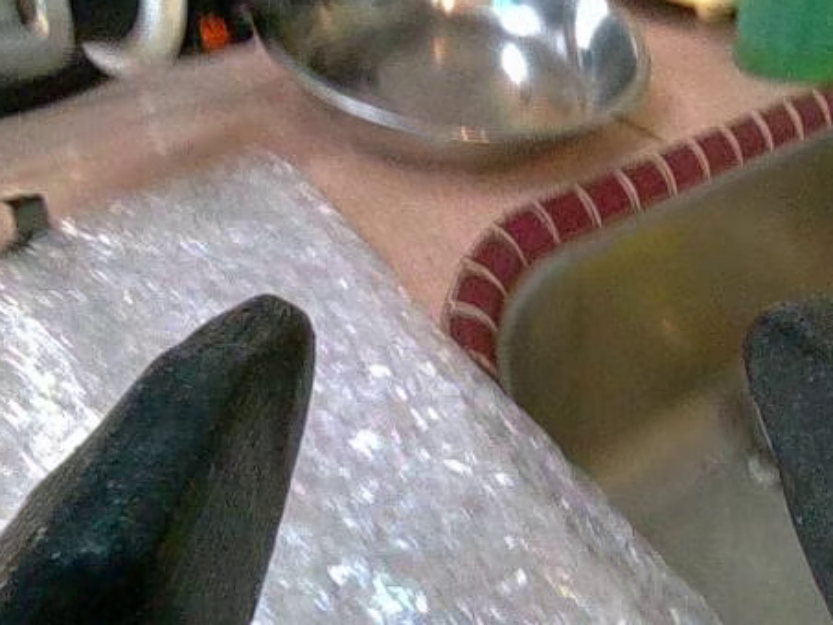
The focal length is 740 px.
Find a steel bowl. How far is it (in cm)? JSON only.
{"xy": [475, 52], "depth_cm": 36.7}
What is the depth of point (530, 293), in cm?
26.0
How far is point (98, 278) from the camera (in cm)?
22.8
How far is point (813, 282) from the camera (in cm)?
37.7
